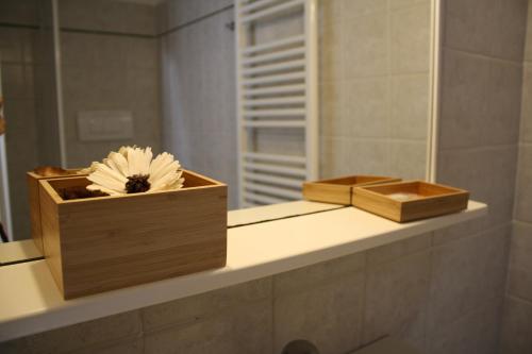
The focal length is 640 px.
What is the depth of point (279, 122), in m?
0.913
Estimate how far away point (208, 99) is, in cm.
80.1
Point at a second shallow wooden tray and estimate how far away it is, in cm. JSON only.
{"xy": [410, 200], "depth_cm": 76.8}
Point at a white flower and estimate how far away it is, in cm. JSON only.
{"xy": [135, 172], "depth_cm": 59.3}
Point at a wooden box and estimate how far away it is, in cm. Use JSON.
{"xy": [131, 235], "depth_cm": 52.9}
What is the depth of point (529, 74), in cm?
109.4
